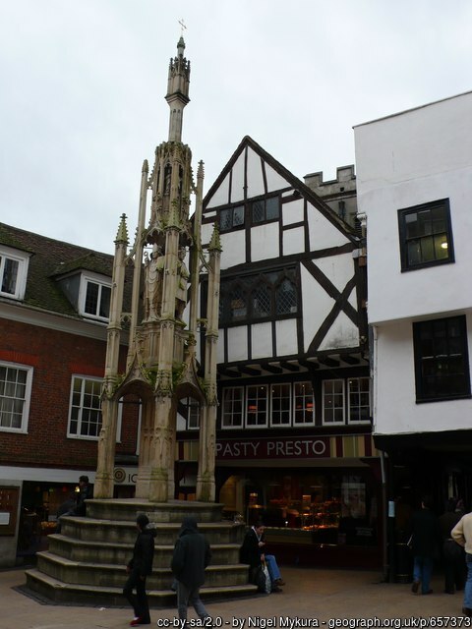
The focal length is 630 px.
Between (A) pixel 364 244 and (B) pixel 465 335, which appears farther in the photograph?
(A) pixel 364 244

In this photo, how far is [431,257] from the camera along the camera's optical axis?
42.9ft

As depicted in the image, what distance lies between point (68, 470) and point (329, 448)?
712 centimetres

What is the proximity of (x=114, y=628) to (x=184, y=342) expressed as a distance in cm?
703

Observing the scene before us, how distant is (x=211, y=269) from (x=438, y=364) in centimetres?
610

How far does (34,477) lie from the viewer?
16438 mm

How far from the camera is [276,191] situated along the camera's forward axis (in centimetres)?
1833

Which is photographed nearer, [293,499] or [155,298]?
[155,298]

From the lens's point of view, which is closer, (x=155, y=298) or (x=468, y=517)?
(x=468, y=517)

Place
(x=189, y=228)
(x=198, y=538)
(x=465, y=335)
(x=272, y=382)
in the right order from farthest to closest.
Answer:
(x=272, y=382) > (x=189, y=228) > (x=465, y=335) > (x=198, y=538)

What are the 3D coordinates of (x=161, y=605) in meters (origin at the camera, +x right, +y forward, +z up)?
(-1.19, 10.16, -4.69)

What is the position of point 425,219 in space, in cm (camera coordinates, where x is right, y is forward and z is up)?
(401, 1338, 201)

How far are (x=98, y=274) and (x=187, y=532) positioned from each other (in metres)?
12.0

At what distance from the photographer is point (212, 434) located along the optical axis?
1479 centimetres

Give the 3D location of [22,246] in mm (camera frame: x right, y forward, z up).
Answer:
(-5940, 17547, 1898)

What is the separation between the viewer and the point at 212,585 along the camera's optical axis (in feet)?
36.7

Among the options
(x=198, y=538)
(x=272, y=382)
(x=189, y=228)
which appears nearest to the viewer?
(x=198, y=538)

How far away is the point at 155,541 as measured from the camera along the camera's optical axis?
11.5 meters

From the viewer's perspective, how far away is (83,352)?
18.3 meters

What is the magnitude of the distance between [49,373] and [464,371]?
35.5ft

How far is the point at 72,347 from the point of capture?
59.4 feet

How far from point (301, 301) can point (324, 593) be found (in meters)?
7.64

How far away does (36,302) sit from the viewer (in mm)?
17516
